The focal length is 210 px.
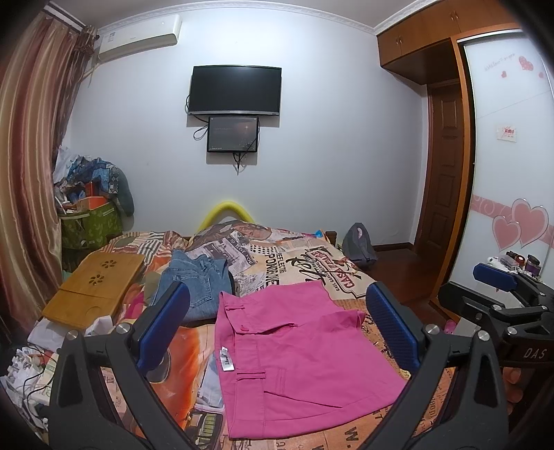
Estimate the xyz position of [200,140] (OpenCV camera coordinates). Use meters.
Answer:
(-0.619, -0.661, 1.535)

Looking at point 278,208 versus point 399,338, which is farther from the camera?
point 278,208

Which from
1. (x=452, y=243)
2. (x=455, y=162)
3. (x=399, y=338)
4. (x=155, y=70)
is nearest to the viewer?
(x=399, y=338)

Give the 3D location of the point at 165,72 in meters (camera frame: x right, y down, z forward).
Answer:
(-0.955, -1.278, 1.274)

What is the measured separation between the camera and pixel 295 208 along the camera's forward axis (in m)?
1.865

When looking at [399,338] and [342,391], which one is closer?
[399,338]

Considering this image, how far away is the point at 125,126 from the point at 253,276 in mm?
1704

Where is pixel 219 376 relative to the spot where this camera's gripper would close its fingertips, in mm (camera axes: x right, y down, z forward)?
(-95, 214, 139)

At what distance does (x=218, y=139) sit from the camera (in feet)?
4.897

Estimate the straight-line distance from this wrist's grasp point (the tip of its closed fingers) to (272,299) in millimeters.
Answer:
421

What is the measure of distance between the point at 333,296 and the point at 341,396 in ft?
1.239

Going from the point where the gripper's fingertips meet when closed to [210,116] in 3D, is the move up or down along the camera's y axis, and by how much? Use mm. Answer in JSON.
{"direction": "up", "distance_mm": 865}

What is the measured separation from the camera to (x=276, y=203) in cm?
181.3

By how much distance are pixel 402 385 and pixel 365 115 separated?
6.768ft

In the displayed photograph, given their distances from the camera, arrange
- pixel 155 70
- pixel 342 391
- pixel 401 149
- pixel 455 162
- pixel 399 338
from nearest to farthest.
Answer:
pixel 399 338 → pixel 342 391 → pixel 155 70 → pixel 455 162 → pixel 401 149

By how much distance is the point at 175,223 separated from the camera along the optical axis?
5.531 feet

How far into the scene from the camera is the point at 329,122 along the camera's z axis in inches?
66.16

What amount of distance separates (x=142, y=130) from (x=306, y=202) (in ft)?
5.171

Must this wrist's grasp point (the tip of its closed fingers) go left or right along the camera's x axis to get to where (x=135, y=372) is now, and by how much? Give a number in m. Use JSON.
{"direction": "left", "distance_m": 0.046}

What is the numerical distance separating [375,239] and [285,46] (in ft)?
7.006

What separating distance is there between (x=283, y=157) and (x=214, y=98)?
29.46 inches

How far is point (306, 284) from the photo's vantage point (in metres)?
0.615

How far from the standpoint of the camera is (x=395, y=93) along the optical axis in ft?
5.540

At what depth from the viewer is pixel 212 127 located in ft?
4.778

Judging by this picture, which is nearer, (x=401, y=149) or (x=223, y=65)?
(x=223, y=65)

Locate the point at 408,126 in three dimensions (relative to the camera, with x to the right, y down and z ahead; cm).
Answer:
(141.9, -104.7, 182.7)

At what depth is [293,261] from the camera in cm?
79.4
